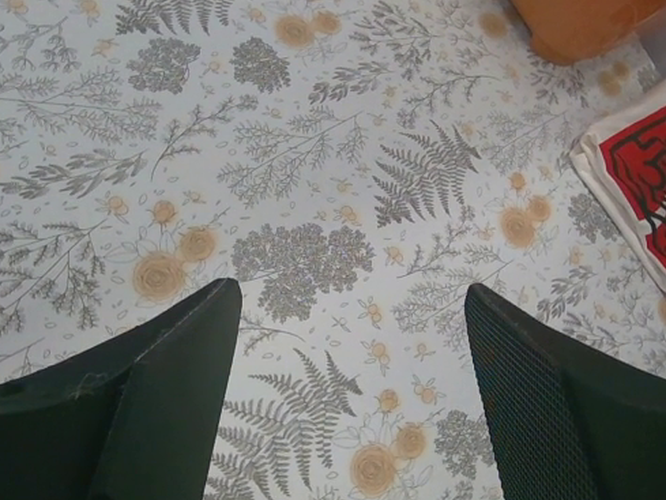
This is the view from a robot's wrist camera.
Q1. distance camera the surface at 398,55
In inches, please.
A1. around 22.9 in

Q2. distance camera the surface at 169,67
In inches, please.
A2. around 19.4 in

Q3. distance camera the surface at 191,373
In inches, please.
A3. around 4.4 in

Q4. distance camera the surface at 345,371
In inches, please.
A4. around 18.3 in

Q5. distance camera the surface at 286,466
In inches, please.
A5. around 16.9 in

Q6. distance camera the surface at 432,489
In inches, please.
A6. around 18.1 in

